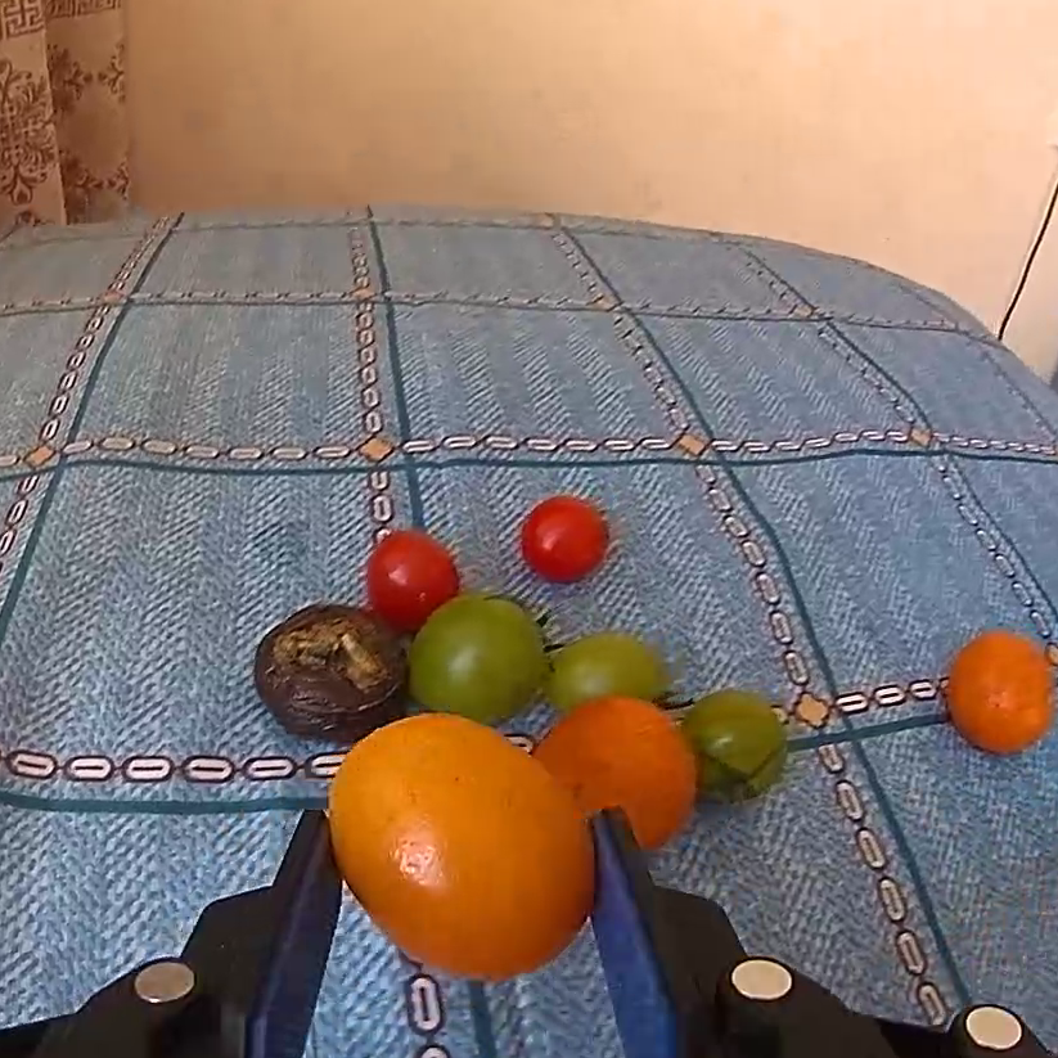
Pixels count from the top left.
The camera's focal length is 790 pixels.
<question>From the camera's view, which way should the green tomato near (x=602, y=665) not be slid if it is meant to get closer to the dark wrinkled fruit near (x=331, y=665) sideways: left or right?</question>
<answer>right</answer>
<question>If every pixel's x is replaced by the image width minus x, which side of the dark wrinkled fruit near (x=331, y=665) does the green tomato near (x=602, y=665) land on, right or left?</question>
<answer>left</answer>
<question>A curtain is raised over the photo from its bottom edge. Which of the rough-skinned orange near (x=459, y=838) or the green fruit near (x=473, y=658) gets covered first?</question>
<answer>the rough-skinned orange</answer>
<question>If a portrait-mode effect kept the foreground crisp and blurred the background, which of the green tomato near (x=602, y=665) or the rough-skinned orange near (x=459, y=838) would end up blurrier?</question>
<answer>the green tomato</answer>
